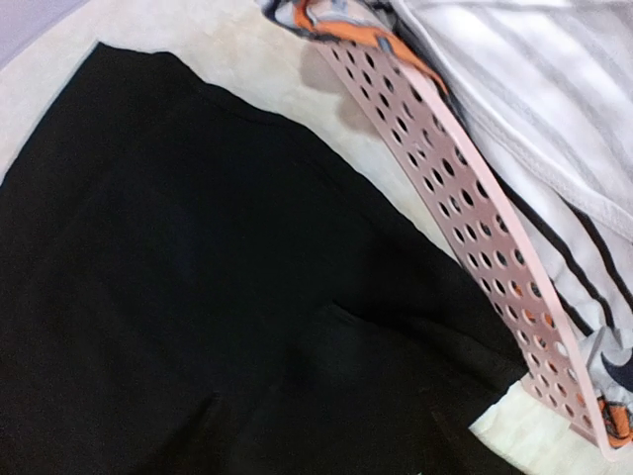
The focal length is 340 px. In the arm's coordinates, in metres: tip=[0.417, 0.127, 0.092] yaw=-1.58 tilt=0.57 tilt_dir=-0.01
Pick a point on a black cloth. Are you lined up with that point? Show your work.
Black cloth: pixel (223, 307)
Spot straight below the gripper: (321, 356)
Error right in the image ≈ -0.052 m
Error up in the image ≈ 0.027 m
Image right, in the arm's axes = (cos(yaw), sin(yaw)) = (cos(-1.58), sin(-1.58)) = (-0.009, -1.000)
Image up, in the arm's axes = (-sin(yaw), cos(yaw)) = (1.000, -0.009)
Move = error right × image right + error up × image up = -0.052 × (-0.009, -1.000) + 0.027 × (1.000, -0.009) = (0.027, 0.052) m
Target = tip + move = (0.417, 0.127) + (0.027, 0.052) = (0.444, 0.179) m
Distance to move = √(0.027² + 0.052²) = 0.059 m
Lined up (within 0.02 m)? 0.059 ≥ 0.02, so no
